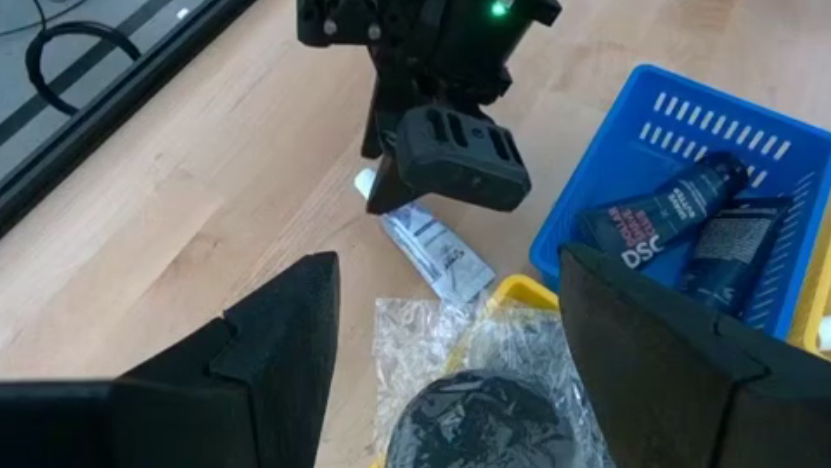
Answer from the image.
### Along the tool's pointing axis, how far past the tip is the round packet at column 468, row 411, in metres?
0.074

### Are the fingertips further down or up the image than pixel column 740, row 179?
down

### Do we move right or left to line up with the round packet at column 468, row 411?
right

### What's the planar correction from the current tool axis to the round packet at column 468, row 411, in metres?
right 0.018, down 0.107

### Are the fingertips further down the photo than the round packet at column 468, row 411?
no

